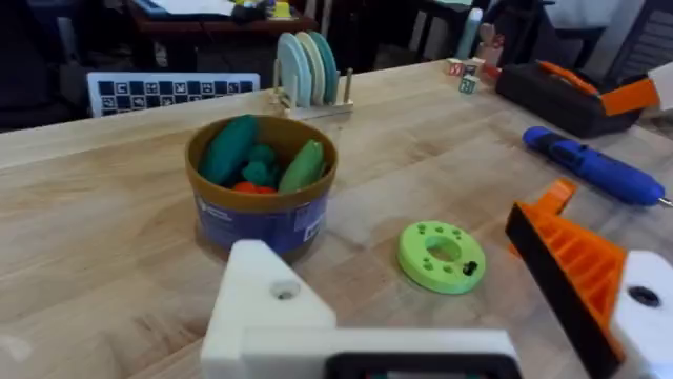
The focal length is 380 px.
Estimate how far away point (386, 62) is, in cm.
248.1
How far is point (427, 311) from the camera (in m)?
0.349
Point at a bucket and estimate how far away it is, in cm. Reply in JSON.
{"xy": [277, 219], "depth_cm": 31.2}
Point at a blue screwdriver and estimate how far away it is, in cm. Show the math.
Pixel: (606, 173)
Opposite edges: (591, 183), (605, 156)
Size in the image = sqrt((605 - 591)^2 + (183 - 156)^2) = 30 px
Physical size ≈ 4.3 cm
Distance = focal length * physical size / size in the image = 380 * 4.3 / 30 = 54.5 cm
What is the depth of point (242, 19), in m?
1.380
